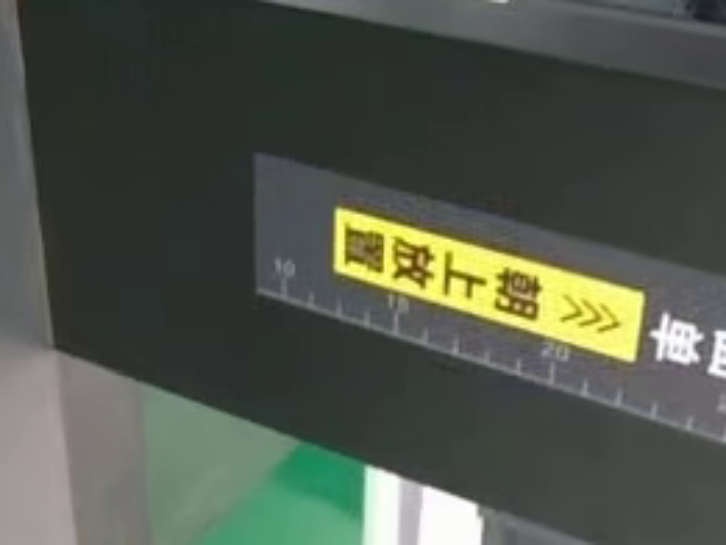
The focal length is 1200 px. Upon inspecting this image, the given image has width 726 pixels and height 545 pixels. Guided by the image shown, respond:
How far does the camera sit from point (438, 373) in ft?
1.183

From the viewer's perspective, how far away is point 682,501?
0.336 meters

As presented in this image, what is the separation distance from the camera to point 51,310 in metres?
0.441

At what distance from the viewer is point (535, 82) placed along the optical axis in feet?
0.994

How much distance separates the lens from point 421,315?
1.162ft

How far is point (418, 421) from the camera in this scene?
0.373 metres

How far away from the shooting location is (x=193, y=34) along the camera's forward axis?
1.160 ft

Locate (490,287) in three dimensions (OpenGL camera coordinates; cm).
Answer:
(3.6, -0.4, -33.8)

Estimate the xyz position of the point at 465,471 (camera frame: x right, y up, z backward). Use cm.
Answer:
(3.1, -6.0, -37.2)

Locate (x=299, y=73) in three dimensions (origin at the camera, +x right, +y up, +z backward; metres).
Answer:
(-0.018, 0.057, -0.340)

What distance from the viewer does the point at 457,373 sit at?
1.172 feet

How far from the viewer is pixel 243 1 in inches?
13.39
